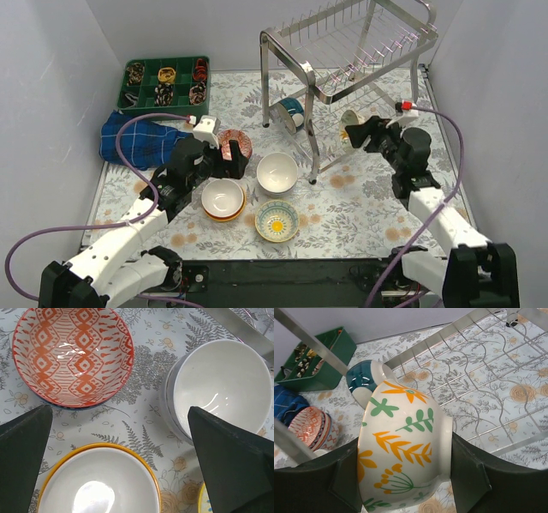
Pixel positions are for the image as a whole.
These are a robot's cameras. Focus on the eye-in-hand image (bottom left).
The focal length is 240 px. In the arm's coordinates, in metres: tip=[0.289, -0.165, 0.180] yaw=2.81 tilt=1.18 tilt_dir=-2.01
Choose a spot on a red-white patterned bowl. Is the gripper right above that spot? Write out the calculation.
Red-white patterned bowl: at (73, 351)
Going straight down, the gripper lands at: (91, 432)
Error right in the picture ≈ -0.029 m
Error up in the picture ≈ 0.088 m
Picture right, in the arm's axes = (cos(yaw), sin(yaw)) = (cos(2.81), sin(2.81)) = (-0.946, 0.326)
Picture up, in the arm's axes = (-sin(yaw), cos(yaw)) = (-0.326, -0.946)
Move = error right × picture right + error up × picture up = -0.029 × (-0.946, 0.326) + 0.088 × (-0.326, -0.946) = (-0.001, -0.093) m
New position = tip + move = (0.289, -0.165) + (-0.001, -0.093) = (0.288, -0.258) m
Distance to move = √((-0.001)² + (-0.093)²) = 0.093 m
Lined up (within 0.02 m)? 0.093 ≥ 0.02, so no
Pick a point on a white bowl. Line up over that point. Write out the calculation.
White bowl: at (219, 387)
Going straight down, the gripper lands at: (91, 432)
Error right in the picture ≈ 0.154 m
Error up in the picture ≈ 0.055 m
Picture right, in the arm's axes = (cos(yaw), sin(yaw)) = (cos(2.81), sin(2.81)) = (-0.946, 0.326)
Picture up, in the arm's axes = (-sin(yaw), cos(yaw)) = (-0.326, -0.946)
Move = error right × picture right + error up × picture up = 0.154 × (-0.946, 0.326) + 0.055 × (-0.326, -0.946) = (-0.164, -0.002) m
New position = tip + move = (0.289, -0.165) + (-0.164, -0.002) = (0.125, -0.167) m
Distance to move = √((-0.164)² + (-0.002)²) = 0.164 m
Lined up already (within 0.02 m)? 0.164 ≥ 0.02, so no
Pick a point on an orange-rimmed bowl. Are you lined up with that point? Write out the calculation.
Orange-rimmed bowl: at (99, 484)
Going straight down, the gripper lands at: (91, 432)
Error right in the picture ≈ 0.009 m
Error up in the picture ≈ -0.059 m
Picture right, in the arm's axes = (cos(yaw), sin(yaw)) = (cos(2.81), sin(2.81)) = (-0.946, 0.326)
Picture up, in the arm's axes = (-sin(yaw), cos(yaw)) = (-0.326, -0.946)
Move = error right × picture right + error up × picture up = 0.009 × (-0.946, 0.326) + (-0.059) × (-0.326, -0.946) = (0.011, 0.059) m
New position = tip + move = (0.289, -0.165) + (0.011, 0.059) = (0.300, -0.106) m
Distance to move = √(0.011² + 0.059²) = 0.060 m
Lined up (within 0.02 m)? 0.060 ≥ 0.02, so no
